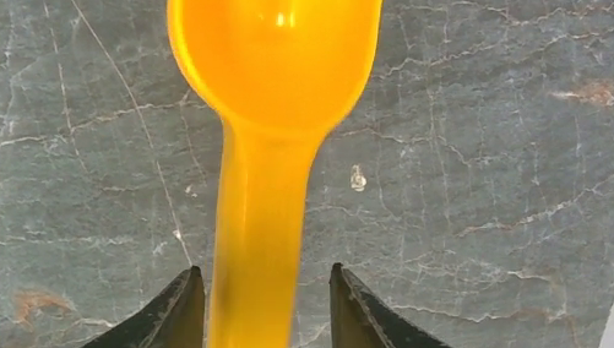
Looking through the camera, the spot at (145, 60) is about 6.9 inches away.
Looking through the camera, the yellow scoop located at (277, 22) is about 5.6 inches away.
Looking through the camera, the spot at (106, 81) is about 6.8 inches away.
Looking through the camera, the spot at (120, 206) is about 7.0 inches away.
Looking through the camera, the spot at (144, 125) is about 7.0 inches away.
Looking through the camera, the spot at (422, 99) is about 8.3 inches away.
